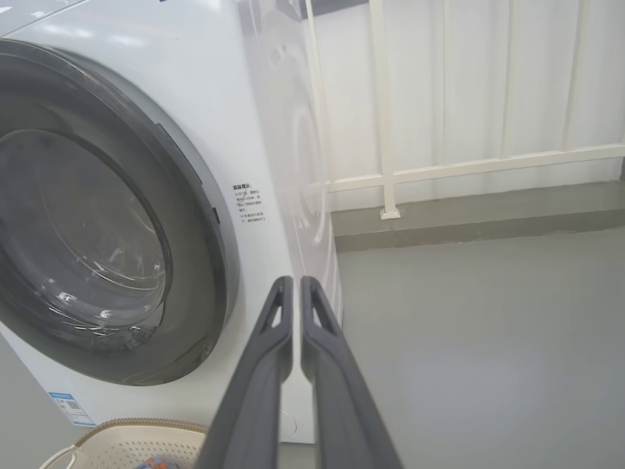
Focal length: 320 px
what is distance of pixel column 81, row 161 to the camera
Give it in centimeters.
Approx. 39.0 cm
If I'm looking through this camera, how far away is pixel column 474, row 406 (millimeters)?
Approx. 601 mm
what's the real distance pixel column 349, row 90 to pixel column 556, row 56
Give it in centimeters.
Approx. 63.6 cm
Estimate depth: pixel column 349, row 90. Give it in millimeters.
Approx. 1174 mm
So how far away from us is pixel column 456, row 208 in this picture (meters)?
Approx. 1.278 m
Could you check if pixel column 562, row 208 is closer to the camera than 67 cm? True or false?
False
